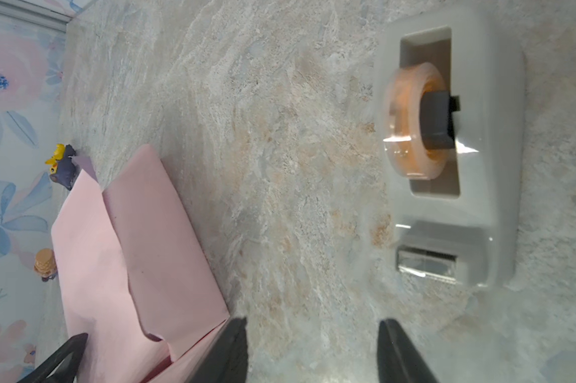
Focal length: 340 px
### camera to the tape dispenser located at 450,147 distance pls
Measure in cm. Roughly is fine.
About 14 centimetres from the camera.

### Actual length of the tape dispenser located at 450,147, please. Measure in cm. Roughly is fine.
It's about 11 centimetres long.

